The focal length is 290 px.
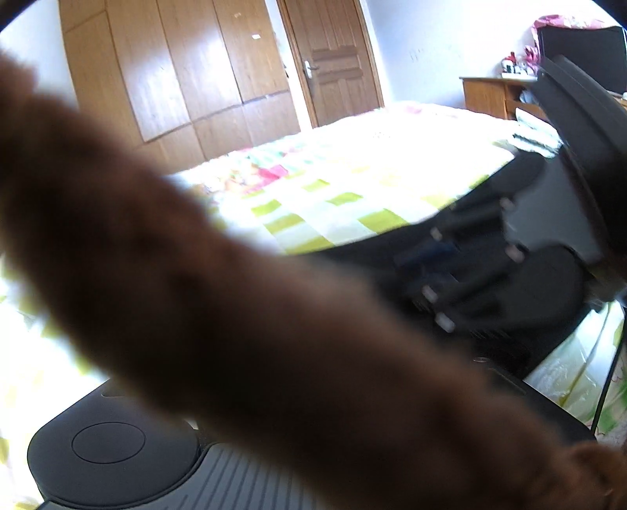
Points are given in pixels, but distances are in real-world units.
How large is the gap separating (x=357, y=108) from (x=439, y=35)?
1.214m

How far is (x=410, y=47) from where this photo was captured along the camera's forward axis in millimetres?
1989

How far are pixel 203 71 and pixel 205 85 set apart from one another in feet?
0.376

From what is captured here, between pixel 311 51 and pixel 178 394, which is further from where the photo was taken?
pixel 311 51

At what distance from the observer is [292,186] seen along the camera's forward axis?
60.2 centimetres

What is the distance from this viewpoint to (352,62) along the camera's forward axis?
240.3 cm

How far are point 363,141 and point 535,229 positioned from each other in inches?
29.46

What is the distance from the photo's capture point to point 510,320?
116 mm

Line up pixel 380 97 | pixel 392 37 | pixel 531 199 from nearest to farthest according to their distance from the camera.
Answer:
1. pixel 531 199
2. pixel 392 37
3. pixel 380 97

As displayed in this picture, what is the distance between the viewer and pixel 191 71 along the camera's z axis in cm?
164.7

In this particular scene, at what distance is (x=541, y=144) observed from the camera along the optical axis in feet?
1.356

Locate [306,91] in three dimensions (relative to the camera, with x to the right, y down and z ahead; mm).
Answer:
(-85, -1711, 2438)

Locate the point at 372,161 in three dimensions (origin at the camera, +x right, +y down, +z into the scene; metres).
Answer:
(0.130, -0.244, 0.620)

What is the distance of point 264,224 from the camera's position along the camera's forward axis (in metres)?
0.471

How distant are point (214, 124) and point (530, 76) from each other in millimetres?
2166

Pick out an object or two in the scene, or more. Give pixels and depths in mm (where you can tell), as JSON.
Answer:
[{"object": "brown sleeve", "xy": [234, 334]}, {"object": "bed", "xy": [352, 188], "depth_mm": 511}, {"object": "wardrobe", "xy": [188, 66], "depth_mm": 1616}]

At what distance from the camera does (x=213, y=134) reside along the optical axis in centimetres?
195.9

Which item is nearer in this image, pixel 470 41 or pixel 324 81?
pixel 470 41
